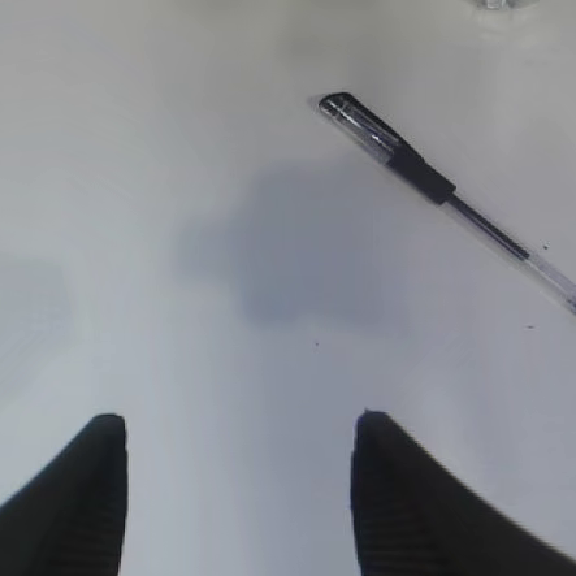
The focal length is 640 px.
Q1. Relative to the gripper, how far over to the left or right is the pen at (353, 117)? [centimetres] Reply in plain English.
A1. It's 5.0 cm to the right.

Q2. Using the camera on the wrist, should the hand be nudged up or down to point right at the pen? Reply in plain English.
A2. Nudge it up.

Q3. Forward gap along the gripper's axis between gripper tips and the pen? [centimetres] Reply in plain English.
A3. About 18.3 cm along the axis.

